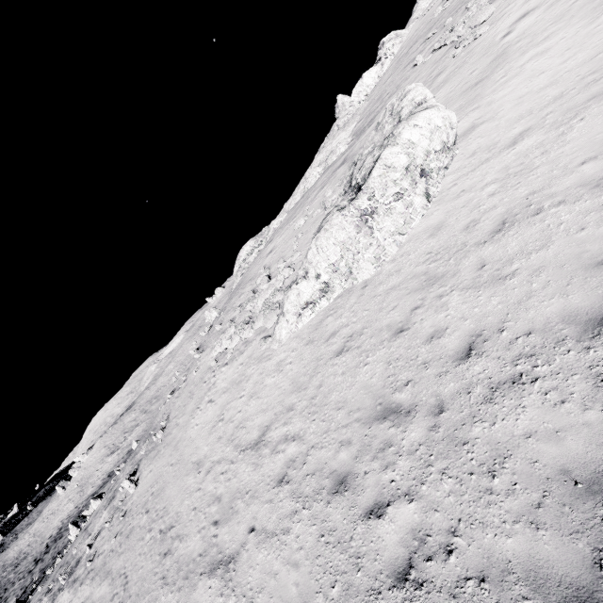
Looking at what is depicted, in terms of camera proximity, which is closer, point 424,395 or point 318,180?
point 424,395

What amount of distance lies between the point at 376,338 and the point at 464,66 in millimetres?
16857

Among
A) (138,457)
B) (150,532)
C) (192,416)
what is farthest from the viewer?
(138,457)

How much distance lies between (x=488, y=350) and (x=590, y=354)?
160 centimetres

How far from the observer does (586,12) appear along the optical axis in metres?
11.8

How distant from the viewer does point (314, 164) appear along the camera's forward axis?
1078 inches

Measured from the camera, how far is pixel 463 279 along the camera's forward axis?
816cm

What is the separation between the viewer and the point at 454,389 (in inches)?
247

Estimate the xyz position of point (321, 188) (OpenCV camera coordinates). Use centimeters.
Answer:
(145, -807, 2161)

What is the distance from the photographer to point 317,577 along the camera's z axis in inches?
229

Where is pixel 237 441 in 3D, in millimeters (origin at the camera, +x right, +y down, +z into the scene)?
(-2373, 5221, 11250)

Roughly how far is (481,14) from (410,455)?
2435 centimetres

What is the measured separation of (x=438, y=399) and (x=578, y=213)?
5363 mm

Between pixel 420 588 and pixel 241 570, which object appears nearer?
pixel 420 588

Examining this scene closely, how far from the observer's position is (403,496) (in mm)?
5621

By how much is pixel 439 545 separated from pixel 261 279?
1589cm

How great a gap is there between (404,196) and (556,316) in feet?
23.0

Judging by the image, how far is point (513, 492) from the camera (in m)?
4.50

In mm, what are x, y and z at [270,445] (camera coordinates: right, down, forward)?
(-979, 4594, 9641)

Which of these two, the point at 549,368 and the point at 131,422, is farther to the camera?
the point at 131,422

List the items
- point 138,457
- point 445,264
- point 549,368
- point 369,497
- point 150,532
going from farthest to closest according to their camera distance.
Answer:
point 138,457 > point 150,532 > point 445,264 > point 369,497 > point 549,368

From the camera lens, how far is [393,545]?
5215mm

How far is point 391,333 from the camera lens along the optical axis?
8.84 m
